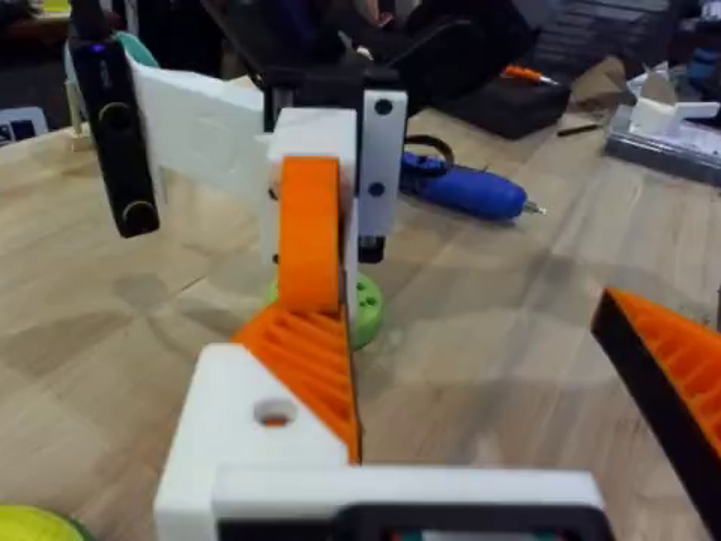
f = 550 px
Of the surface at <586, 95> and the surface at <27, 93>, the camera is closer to the surface at <586, 95>.
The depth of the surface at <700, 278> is 560 millimeters.
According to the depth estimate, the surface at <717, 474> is 166 millimeters from the camera.
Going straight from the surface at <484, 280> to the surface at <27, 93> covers 1445 millimeters.
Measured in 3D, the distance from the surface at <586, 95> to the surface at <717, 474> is 941 millimeters.
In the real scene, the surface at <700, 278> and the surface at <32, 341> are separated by 600 millimeters, point to point.
